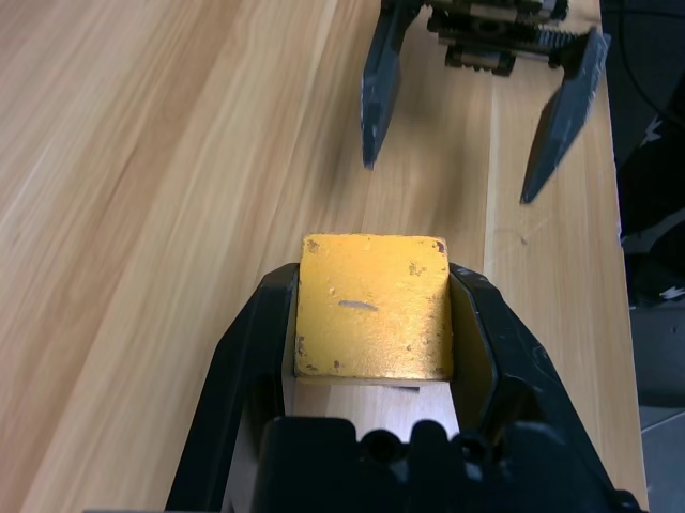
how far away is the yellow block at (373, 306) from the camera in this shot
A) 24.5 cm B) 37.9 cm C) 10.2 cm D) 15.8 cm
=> C
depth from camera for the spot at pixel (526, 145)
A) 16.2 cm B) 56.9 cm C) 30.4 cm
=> C
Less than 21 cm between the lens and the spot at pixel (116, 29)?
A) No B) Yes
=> A
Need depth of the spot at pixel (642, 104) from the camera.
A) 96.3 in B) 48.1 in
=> B
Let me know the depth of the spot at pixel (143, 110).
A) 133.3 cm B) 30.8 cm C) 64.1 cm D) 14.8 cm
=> B
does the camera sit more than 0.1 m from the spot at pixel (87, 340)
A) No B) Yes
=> B
